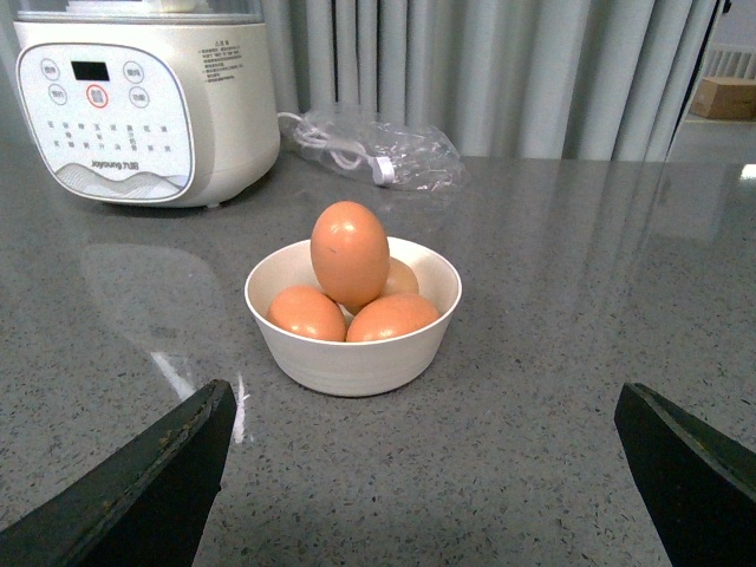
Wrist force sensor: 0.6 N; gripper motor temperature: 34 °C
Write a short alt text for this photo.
Brown eggs in a white bowl

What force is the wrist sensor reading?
The wrist force sensor reads 0.6 N.

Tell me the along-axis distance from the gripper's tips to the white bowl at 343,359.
9.9 cm

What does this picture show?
A white bowl of brown eggs sits on a dark speckled tabletop between two dark gripper fingers, with a white kitchen appliance and a clear plastic bag behind it.

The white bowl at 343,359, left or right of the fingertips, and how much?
left: 2.5 cm

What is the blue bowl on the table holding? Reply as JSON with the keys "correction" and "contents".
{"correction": "The bowl is white, not blue.", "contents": "brown eggs"}

